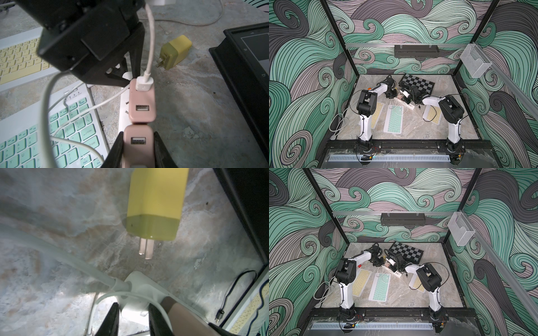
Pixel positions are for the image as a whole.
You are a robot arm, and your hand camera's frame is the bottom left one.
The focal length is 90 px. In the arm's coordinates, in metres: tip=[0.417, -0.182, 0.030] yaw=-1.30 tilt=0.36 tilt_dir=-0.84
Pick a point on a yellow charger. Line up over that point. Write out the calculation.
Yellow charger: at (155, 204)
Going straight down, the gripper lands at: (127, 292)
Error right in the image ≈ 0.008 m
Error up in the image ≈ 0.086 m
Image right, in the arm's axes = (cos(yaw), sin(yaw)) = (cos(-1.30), sin(-1.30)) = (0.267, -0.964)
Image up, in the arm's axes = (-sin(yaw), cos(yaw)) = (0.964, 0.267)
Move = error right × image right + error up × image up = 0.008 × (0.267, -0.964) + 0.086 × (0.964, 0.267) = (0.085, 0.015) m
Target = tip + move = (0.417, -0.182) + (0.085, 0.015) = (0.502, -0.167) m
Length of the move = √(0.085² + 0.015²) = 0.086 m
Lined up already (within 0.02 m)? 0.086 ≥ 0.02, so no
